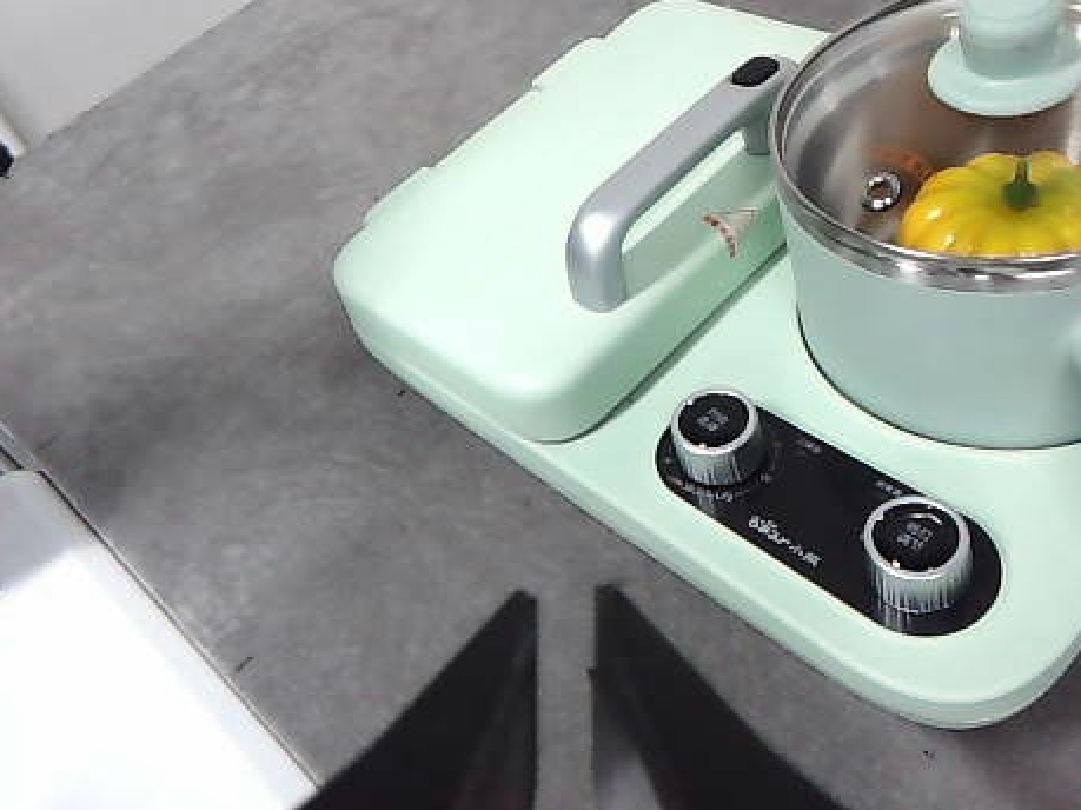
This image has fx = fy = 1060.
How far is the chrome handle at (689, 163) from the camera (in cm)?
44.9
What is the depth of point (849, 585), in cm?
36.0
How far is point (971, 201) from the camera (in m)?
0.384
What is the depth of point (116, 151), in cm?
80.1
